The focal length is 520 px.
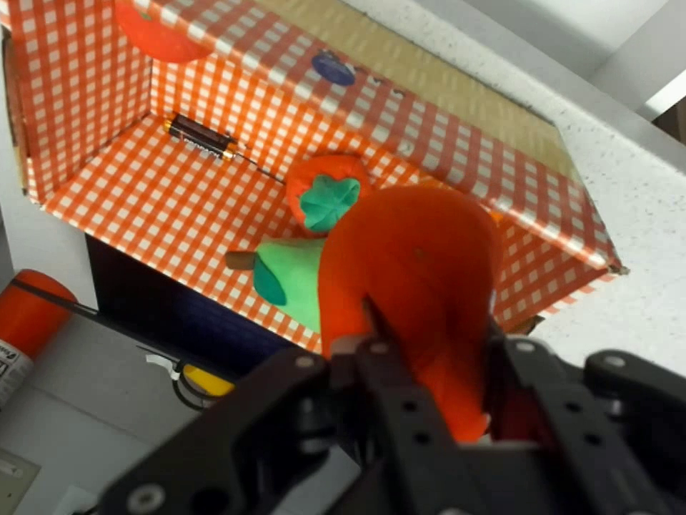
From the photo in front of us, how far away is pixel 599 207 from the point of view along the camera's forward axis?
305mm

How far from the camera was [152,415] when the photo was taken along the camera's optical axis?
0.721 meters

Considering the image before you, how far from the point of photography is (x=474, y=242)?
0.157m

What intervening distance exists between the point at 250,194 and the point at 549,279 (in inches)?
7.75

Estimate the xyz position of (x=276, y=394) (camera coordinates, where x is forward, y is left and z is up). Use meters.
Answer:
(0.107, 0.014, -0.028)

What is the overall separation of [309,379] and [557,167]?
18.8 centimetres

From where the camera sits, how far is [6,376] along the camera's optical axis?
1.957 ft

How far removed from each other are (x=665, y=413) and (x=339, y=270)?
0.286 feet

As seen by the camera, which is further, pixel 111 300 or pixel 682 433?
pixel 111 300

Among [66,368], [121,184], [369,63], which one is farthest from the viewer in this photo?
[66,368]

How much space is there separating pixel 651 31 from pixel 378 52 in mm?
236

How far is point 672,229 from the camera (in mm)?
299

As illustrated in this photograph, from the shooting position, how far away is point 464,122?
0.234m

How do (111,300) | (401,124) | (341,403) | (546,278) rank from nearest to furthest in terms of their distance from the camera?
(341,403) → (401,124) → (546,278) → (111,300)

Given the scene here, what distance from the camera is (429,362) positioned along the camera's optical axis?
5.51 inches

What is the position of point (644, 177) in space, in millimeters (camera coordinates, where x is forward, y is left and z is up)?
(282, -158, 42)

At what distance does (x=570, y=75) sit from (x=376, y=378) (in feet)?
0.770

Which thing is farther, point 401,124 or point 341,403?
point 401,124

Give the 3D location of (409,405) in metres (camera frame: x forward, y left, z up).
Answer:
(0.099, -0.012, -0.028)

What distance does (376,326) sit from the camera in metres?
0.143

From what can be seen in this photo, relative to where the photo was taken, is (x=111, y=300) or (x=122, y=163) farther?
(x=111, y=300)

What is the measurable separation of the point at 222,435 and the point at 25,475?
2.293ft

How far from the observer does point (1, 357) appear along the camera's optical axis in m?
0.596
